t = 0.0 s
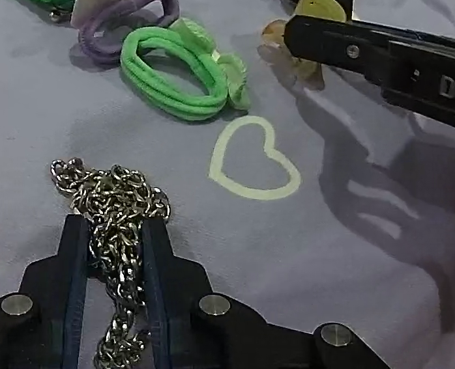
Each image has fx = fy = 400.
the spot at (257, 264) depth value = 5.3 inches.
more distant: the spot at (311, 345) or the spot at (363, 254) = The spot at (363, 254).
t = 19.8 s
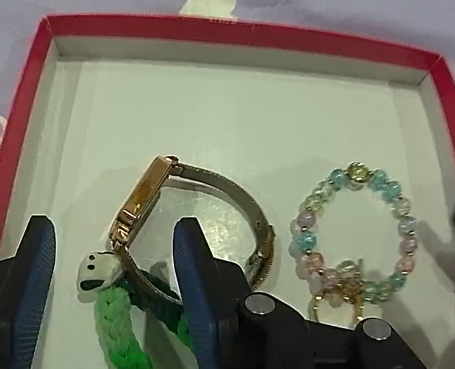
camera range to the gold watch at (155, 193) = 5.8 inches.
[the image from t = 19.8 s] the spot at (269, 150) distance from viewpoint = 7.1 inches.
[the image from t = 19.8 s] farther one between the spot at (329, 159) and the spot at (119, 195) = The spot at (329, 159).
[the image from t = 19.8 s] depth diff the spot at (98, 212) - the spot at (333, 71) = -1.9 inches.
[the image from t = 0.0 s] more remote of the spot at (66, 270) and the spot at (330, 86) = The spot at (330, 86).
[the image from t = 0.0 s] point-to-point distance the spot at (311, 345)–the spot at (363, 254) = 2.8 inches.
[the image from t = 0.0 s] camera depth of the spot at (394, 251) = 5.8 inches.
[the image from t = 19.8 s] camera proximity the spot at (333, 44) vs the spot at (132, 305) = The spot at (132, 305).
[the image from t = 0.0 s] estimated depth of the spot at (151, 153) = 5.6 inches.
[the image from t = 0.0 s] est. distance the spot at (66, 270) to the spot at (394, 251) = 4.7 inches.
